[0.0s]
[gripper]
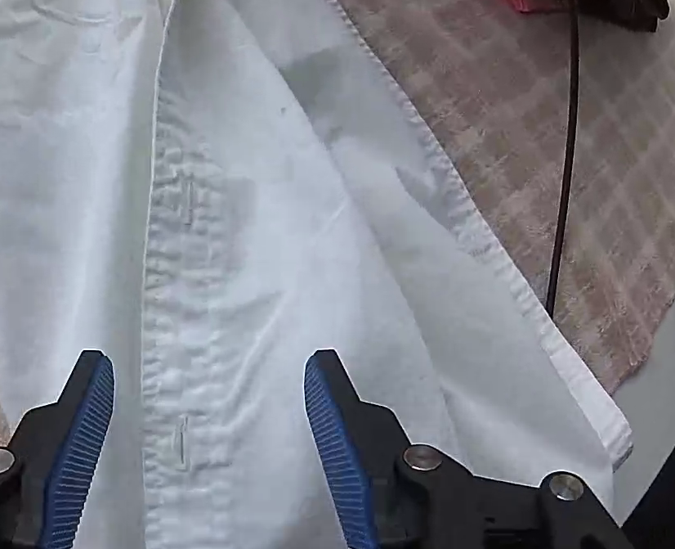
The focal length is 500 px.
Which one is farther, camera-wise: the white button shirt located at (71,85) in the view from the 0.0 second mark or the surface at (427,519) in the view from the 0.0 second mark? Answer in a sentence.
Of the pair the white button shirt located at (71,85) in the view from the 0.0 second mark and the surface at (427,519) in the view from the 0.0 second mark, the one farther out is the white button shirt located at (71,85) in the view from the 0.0 second mark.
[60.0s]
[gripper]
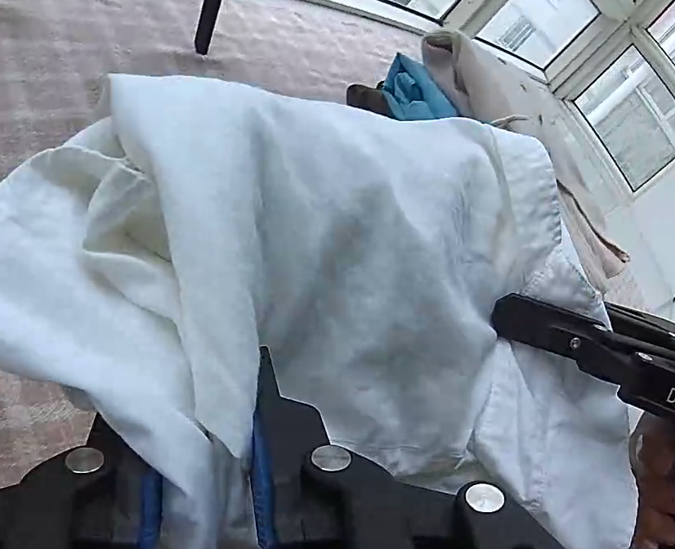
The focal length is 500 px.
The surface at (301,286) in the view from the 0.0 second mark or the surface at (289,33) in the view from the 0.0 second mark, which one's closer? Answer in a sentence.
For the surface at (289,33) in the view from the 0.0 second mark versus the surface at (301,286) in the view from the 0.0 second mark, closer to the camera is the surface at (301,286) in the view from the 0.0 second mark.
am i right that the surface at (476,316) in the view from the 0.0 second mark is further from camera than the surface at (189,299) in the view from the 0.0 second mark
Yes.
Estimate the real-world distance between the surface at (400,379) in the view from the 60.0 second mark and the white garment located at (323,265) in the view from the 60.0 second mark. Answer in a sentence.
The segment joining the surface at (400,379) in the view from the 60.0 second mark and the white garment located at (323,265) in the view from the 60.0 second mark has a length of 4.8cm.
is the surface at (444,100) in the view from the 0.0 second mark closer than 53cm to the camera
Yes.
